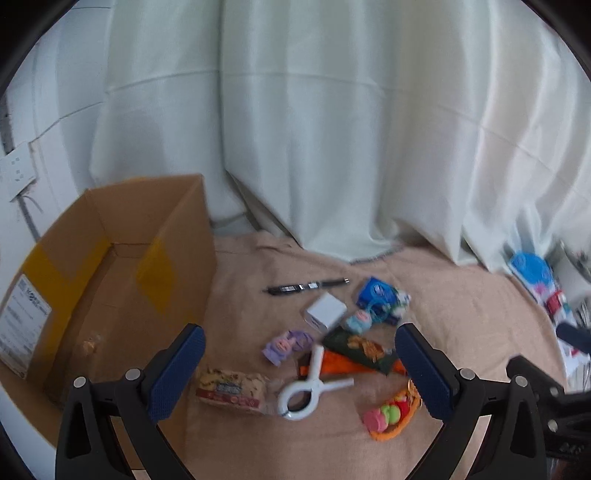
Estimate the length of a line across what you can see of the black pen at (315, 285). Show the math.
Actual size ≈ 12.7 cm
Endpoints: (265, 292), (348, 282)
Size in pixels = √((348 - 265)² + (292 - 282)²) = 84 px
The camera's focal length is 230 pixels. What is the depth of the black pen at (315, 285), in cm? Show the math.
Distance = focal length · actual size / size in pixels = 230 · 12.7 / 84 = 34.8 cm
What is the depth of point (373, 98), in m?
0.230
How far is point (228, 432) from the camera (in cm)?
18.1
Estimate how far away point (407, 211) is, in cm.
32.0
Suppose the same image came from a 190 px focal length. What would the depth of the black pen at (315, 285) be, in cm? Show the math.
Distance = focal length · actual size / size in pixels = 190 · 12.7 / 84 = 28.7 cm
